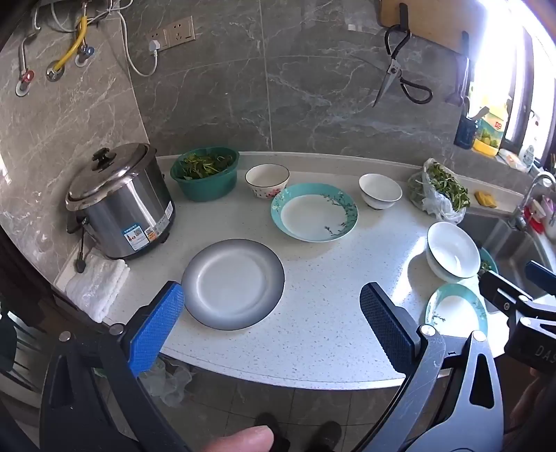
Straight-line distance, the speckled counter near x=312, y=334 to the grey-rimmed plate near x=232, y=283: 177mm.
The segment joining the large white bowl near x=452, y=250 and the steel cooker near x=120, y=202 has a length of 767mm.
The grey-rimmed plate near x=232, y=283 appears at a camera distance of 396mm.
